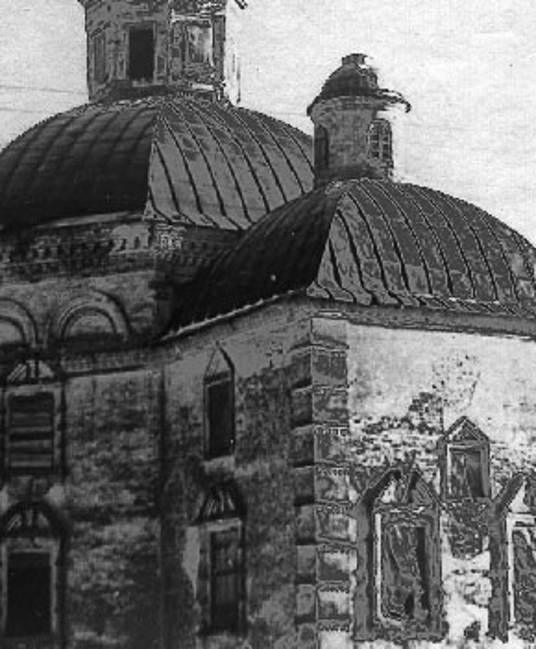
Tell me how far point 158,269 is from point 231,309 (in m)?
1.65

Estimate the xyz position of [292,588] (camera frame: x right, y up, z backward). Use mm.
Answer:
(187, -1984, -18391)

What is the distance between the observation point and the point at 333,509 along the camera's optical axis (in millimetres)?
18285

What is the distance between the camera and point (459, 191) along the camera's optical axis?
1810 centimetres

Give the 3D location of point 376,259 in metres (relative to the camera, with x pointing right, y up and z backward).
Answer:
(0.84, 0.50, -19.03)

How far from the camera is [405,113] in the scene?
18.0m

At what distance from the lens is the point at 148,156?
21400 millimetres

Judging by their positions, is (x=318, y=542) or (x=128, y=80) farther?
(x=128, y=80)

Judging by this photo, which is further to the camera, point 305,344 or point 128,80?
point 128,80

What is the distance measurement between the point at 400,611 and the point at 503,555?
3.20ft

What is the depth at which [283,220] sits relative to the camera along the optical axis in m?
20.0

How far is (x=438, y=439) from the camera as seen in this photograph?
1867 cm

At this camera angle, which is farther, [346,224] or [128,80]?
[128,80]

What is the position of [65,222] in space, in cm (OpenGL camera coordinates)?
(-174, 88, -2106)

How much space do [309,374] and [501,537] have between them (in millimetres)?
1961

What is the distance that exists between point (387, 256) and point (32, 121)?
3277 millimetres

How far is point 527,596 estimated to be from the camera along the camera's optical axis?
18895mm

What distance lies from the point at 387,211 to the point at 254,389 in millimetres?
1771

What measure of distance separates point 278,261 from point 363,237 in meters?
0.73

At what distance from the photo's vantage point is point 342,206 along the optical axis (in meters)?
19.3

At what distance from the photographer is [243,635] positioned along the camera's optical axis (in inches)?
745
